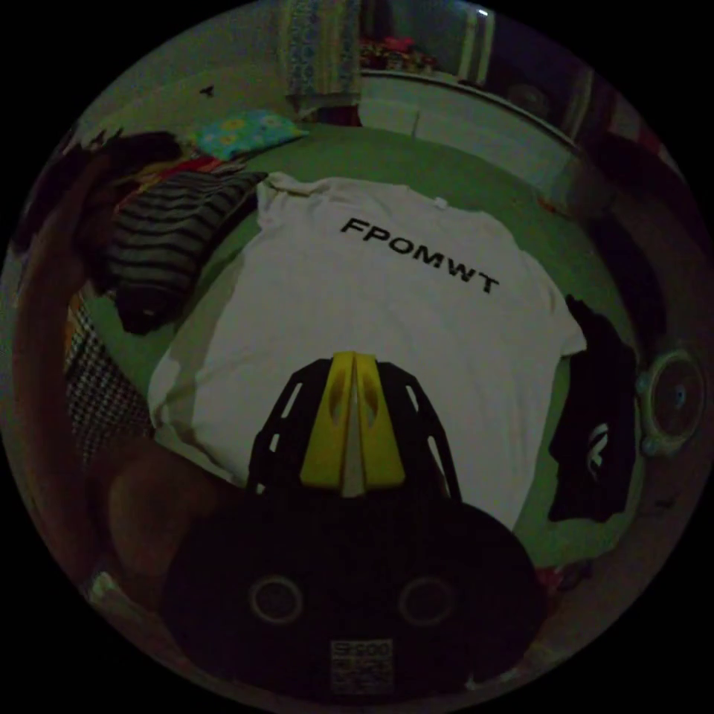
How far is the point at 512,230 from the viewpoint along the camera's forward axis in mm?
441

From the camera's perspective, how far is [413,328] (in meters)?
0.295

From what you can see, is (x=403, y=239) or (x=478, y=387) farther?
(x=403, y=239)

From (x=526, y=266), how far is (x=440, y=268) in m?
0.218

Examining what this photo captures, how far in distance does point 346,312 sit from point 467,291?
213mm

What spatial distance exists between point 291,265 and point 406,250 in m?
0.213

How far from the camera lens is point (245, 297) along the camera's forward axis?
0.305 m

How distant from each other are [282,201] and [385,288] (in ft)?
1.160

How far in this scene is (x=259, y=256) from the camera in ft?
1.104

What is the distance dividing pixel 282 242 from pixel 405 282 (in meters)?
0.246

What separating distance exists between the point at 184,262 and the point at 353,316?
0.335 metres

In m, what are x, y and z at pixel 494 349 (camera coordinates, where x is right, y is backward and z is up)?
(0.208, -0.283, 0.021)

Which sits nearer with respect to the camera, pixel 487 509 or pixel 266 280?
pixel 487 509

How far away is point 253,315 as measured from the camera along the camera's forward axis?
294mm

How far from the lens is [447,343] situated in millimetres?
286

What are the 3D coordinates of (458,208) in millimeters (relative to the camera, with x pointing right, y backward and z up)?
(267, -441, 417)

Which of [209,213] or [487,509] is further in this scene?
[209,213]

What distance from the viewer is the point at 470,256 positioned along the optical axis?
359mm

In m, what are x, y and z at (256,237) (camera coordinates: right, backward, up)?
(-0.210, -0.353, 0.254)

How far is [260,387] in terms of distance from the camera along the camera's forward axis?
0.851ft

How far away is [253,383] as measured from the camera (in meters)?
0.260
